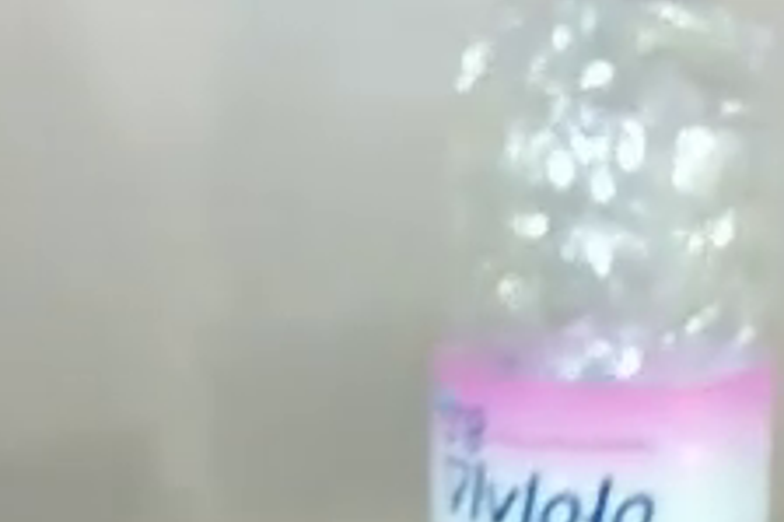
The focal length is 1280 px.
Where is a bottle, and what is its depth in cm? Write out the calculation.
Position in the image: (603, 369)
Endpoints: (432, 492), (768, 492)
Size in the image = 768 - 432 = 336 px
Actual size ≈ 5.1 cm
Distance from the camera = focal length × actual size / size in the image = 1280 × 5.1 / 336 = 19.4 cm
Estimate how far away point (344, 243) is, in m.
0.231
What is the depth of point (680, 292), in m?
0.184
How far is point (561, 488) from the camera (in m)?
0.178
